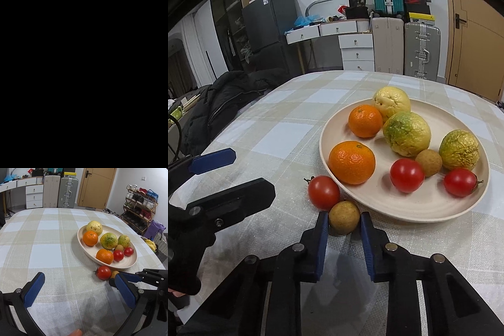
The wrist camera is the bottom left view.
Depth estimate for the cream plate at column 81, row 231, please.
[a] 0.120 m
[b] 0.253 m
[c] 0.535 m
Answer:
b
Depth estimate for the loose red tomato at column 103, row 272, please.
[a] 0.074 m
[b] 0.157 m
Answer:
b
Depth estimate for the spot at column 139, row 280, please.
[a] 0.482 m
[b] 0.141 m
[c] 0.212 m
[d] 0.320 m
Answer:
b
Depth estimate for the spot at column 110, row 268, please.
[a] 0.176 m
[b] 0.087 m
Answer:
a
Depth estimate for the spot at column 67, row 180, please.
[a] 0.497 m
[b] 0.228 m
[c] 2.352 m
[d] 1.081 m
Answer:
d
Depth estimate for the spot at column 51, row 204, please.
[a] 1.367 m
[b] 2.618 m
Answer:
a
